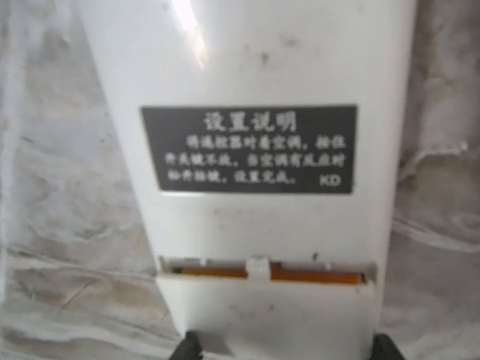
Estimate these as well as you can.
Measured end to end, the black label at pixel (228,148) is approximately 1.4 inches.
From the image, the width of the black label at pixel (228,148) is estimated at 0.6 inches.
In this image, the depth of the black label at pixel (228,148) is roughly 2.6 inches.
